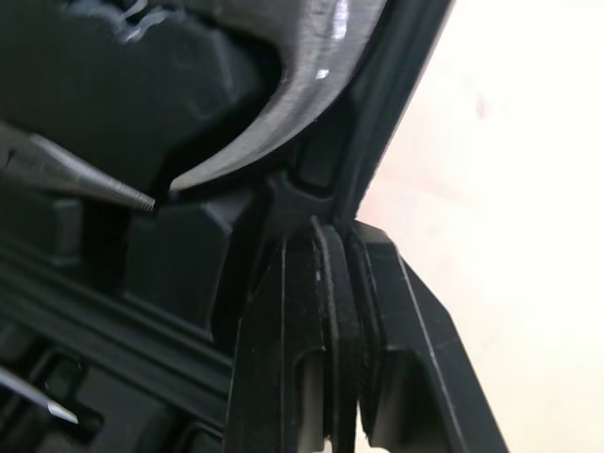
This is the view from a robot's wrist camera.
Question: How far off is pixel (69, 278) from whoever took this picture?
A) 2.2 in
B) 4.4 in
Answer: B

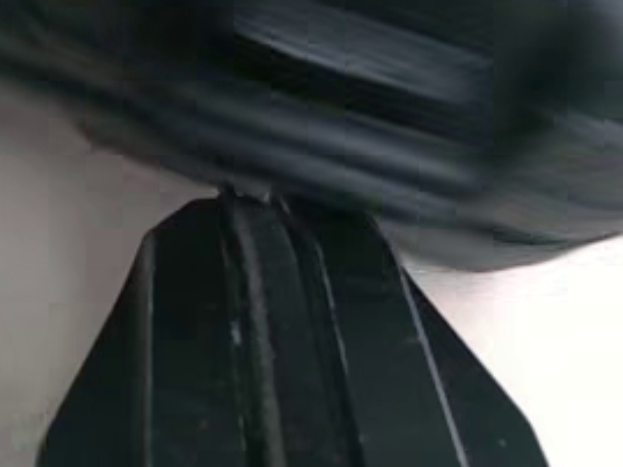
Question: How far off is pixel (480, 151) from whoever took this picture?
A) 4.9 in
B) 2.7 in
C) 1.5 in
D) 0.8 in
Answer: B

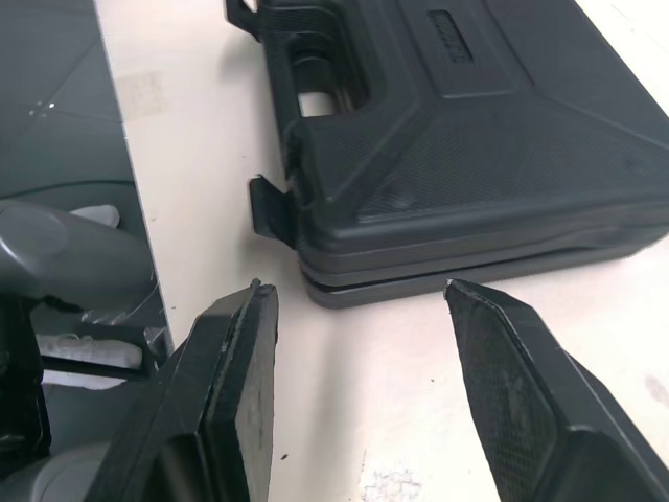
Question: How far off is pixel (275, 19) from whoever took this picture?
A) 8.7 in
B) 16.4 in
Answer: A

